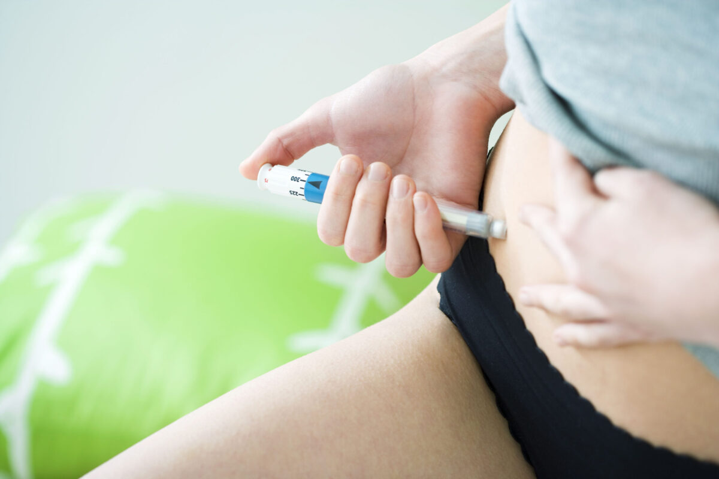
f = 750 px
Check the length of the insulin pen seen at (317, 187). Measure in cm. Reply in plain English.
Physically, the insulin pen seen at (317, 187) is about 15.0 cm in length.
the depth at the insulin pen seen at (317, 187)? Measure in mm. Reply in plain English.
Measured from the camera, the insulin pen seen at (317, 187) is 442 mm away.
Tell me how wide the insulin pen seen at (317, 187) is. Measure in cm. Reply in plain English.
The insulin pen seen at (317, 187) measures 1.5 cm across.
